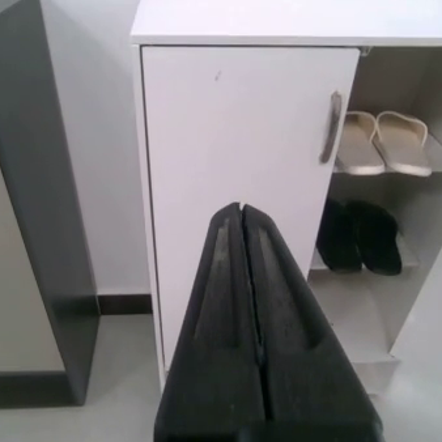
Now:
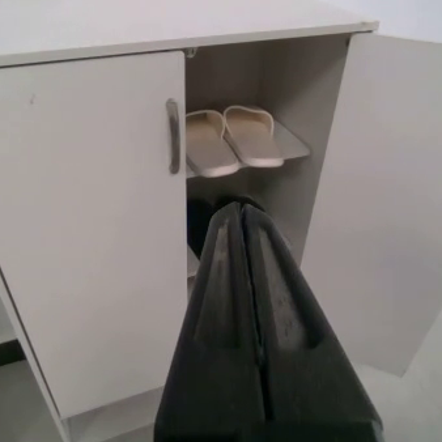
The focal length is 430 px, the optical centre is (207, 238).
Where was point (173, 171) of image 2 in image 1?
[323, 161]
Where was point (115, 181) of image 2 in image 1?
[269, 161]
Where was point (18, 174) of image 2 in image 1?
[191, 141]
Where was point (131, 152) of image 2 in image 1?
[290, 136]
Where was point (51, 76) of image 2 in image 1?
[240, 58]
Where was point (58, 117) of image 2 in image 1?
[236, 95]
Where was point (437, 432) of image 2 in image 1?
out of view
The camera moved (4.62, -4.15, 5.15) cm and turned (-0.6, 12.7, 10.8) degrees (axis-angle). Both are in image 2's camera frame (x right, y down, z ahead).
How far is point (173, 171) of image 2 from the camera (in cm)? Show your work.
Match in image 1: (323, 161)
Lens distortion: small
Corrected for the turn = (323, 161) rotated by (0.6, -12.7, -10.8) degrees = (209, 148)
Disparity in x = 209 - 173 = 36 px
Pixels from centre = 209 - 207 = 2 px
Depth = (focal length * move right - pixels from centre * move ahead) / disparity = (430 * 4.62 - 2 * 5.15) / 36 = (1986.6 - 10.3) / 36 = 1976.3 / 36 = 54.9 cm
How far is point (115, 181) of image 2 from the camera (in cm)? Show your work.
Match in image 1: (269, 161)
Lens distortion: small
Corrected for the turn = (269, 161) rotated by (0.6, -12.7, -10.8) degrees = (158, 155)
Disparity in x = 158 - 115 = 43 px
Pixels from centre = 158 - 207 = -49 px
Depth = (focal length * move right - pixels from centre * move ahead) / disparity = (430 * 4.62 - (-49) * 5.15) / 43 = (1986.6 - (-252.35)) / 43 = 2238.95 / 43 = 52.1 cm
